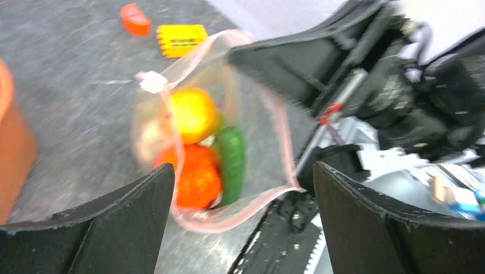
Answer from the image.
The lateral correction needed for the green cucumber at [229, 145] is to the left.
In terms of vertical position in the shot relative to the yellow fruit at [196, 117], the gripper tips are further down.
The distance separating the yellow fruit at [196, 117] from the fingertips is 4.8 inches.
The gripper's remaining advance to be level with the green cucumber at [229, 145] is 3.0 inches.
